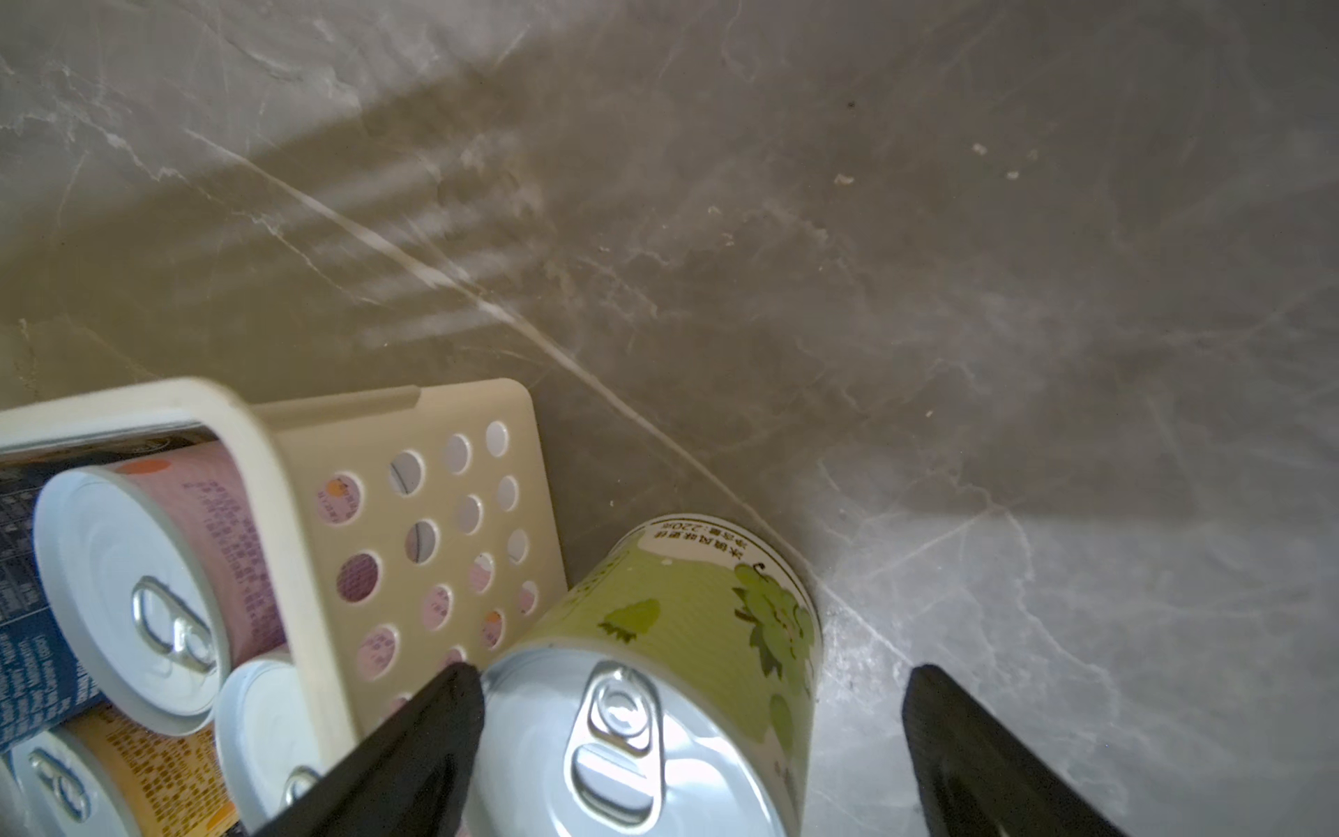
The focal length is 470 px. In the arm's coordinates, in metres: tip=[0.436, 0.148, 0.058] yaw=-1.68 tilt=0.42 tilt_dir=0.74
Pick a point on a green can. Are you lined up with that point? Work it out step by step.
Green can: pixel (695, 595)
Going straight down, the gripper lands at: (686, 690)
Gap right in the picture ≈ -0.002 m
Gap up in the picture ≈ 0.013 m
Picture right, in the arm's axes = (cos(yaw), sin(yaw)) = (cos(-1.68), sin(-1.68)) = (-0.109, -0.994)
Picture up, in the arm's axes = (-sin(yaw), cos(yaw)) = (0.994, -0.109)
Move = gap right × picture right + gap up × picture up = -0.002 × (-0.109, -0.994) + 0.013 × (0.994, -0.109) = (0.013, 0.001) m
New position = tip + move = (0.436, 0.148) + (0.013, 0.001) = (0.449, 0.149) m
Distance to move = √(0.013² + 0.001²) = 0.013 m
Lined up (within 0.02 m)? 0.013 < 0.02, so yes
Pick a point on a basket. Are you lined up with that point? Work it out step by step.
Basket: pixel (406, 507)
Going straight down, the gripper lands at: (686, 690)
Gap right in the picture ≈ -0.055 m
Gap up in the picture ≈ 0.034 m
Picture right, in the arm's axes = (cos(yaw), sin(yaw)) = (cos(-1.68), sin(-1.68)) = (-0.109, -0.994)
Picture up, in the arm's axes = (-sin(yaw), cos(yaw)) = (0.994, -0.109)
Move = gap right × picture right + gap up × picture up = -0.055 × (-0.109, -0.994) + 0.034 × (0.994, -0.109) = (0.040, 0.051) m
New position = tip + move = (0.436, 0.148) + (0.040, 0.051) = (0.476, 0.199) m
Distance to move = √(0.040² + 0.051²) = 0.065 m
Lined up (within 0.02 m)? 0.065 ≥ 0.02, so no
